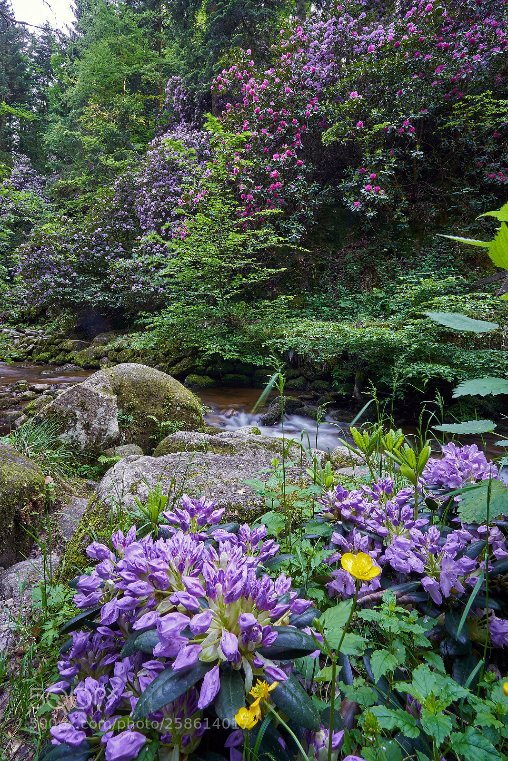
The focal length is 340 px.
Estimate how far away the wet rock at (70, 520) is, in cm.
247.7
